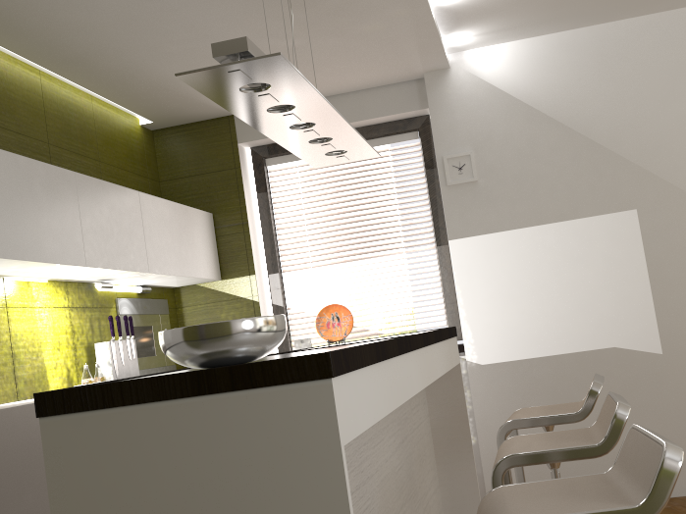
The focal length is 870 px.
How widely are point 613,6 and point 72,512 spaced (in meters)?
4.08

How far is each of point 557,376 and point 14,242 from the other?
3067 mm

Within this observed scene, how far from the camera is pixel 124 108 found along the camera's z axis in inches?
209

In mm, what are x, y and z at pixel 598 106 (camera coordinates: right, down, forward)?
(1483, -874, 5038)

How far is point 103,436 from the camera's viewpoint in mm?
1853

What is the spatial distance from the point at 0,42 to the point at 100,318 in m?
1.47

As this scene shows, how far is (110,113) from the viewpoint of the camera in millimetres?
5177

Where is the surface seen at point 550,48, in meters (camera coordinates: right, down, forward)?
(1.22, -1.22, 5.12)

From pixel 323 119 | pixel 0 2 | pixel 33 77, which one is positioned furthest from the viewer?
pixel 33 77

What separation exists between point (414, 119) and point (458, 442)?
2106mm

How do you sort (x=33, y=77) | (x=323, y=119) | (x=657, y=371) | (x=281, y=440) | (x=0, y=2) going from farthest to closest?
(x=657, y=371), (x=33, y=77), (x=0, y=2), (x=323, y=119), (x=281, y=440)

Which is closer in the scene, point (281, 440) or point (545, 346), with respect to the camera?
point (281, 440)

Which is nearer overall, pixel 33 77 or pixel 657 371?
pixel 33 77

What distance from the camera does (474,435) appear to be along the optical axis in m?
5.18

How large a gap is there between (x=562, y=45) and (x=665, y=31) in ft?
1.91

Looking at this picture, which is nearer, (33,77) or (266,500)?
(266,500)

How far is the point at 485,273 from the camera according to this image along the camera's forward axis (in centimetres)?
512

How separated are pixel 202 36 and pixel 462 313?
2.16m

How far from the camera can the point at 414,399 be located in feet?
13.7

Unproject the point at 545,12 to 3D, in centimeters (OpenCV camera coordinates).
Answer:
(110, -133, 474)

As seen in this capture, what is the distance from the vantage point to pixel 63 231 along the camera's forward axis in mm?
3763

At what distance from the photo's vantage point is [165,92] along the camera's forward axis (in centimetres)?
498

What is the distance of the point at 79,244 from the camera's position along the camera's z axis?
153 inches
